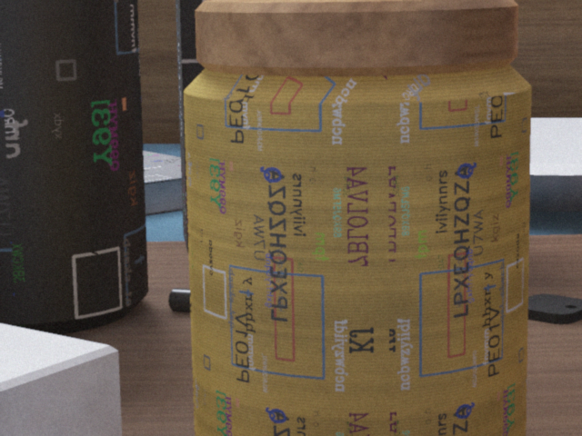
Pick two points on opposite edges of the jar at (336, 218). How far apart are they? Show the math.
Physical span ≈ 7.6 cm
Edges: (187, 218), (528, 218)
Span in the image = 528 - 187 = 341 px
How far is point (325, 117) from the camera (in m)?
0.26
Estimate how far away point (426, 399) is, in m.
0.28
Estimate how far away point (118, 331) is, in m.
0.42
